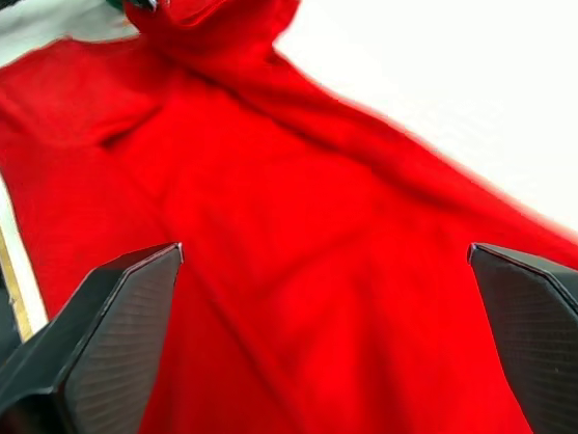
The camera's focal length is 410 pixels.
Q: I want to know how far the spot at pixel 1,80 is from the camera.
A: 30.0 centimeters.
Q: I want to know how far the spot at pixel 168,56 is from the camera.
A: 30.0 centimeters.
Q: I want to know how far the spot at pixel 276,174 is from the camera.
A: 22.9 centimeters.
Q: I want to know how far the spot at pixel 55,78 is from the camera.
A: 30.1 centimeters.
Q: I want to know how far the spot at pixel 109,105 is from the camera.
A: 27.5 centimeters.
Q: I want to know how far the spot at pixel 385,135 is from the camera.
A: 23.6 centimeters.
